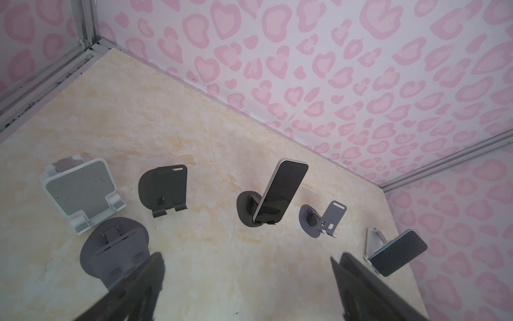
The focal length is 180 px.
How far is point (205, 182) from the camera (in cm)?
41.1
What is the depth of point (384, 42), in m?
0.432
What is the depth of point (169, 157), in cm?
39.7
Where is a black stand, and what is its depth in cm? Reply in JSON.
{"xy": [244, 205], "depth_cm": 42.8}
